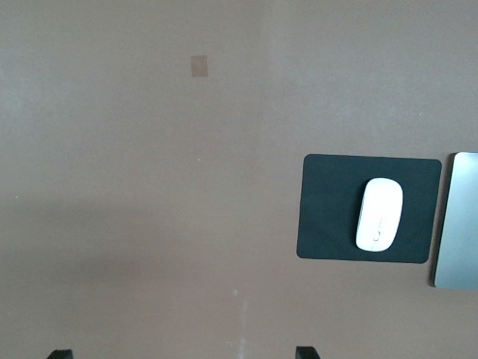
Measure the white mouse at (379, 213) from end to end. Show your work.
Real size ≈ 11.0 cm
Endpoints: (372, 250), (387, 179)
Size in the image = √((387 - 372)² + (250 - 179)²) = 73 px
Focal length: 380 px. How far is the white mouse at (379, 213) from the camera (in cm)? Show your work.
Distance from the camera = focal length · real size / size in the image = 380 · 11.0 / 73 = 57.3 cm
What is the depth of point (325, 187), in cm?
57.3
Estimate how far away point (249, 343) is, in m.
0.618
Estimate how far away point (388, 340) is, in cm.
61.2
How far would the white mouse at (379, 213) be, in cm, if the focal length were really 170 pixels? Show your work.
Distance from the camera = focal length · real size / size in the image = 170 · 11.0 / 73 = 25.6 cm
